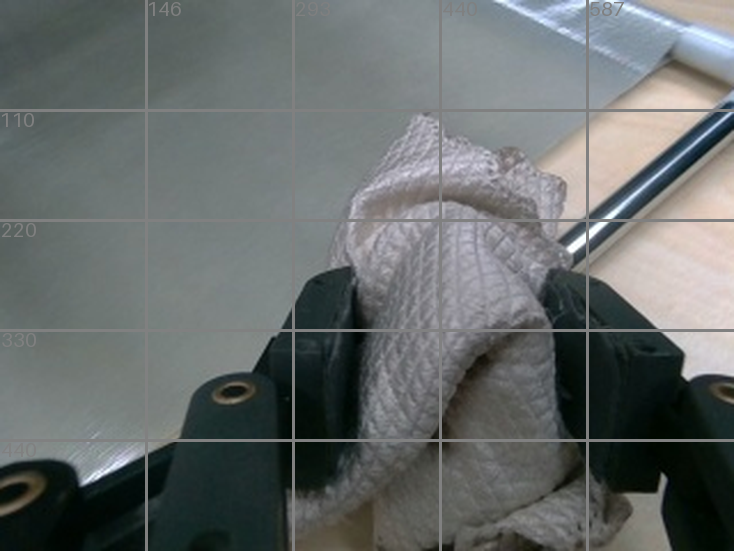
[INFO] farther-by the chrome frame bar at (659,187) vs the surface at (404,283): 42 mm
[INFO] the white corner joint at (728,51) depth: 145 mm
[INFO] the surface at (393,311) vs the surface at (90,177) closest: the surface at (393,311)
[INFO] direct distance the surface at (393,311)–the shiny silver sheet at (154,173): 126 mm
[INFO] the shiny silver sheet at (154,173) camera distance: 173 mm
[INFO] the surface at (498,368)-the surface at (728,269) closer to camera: the surface at (498,368)
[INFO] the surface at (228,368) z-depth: 128 mm
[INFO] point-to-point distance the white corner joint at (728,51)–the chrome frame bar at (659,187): 62 mm
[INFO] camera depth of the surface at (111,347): 138 mm
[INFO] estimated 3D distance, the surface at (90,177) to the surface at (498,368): 162 mm
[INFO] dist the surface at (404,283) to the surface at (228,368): 65 mm
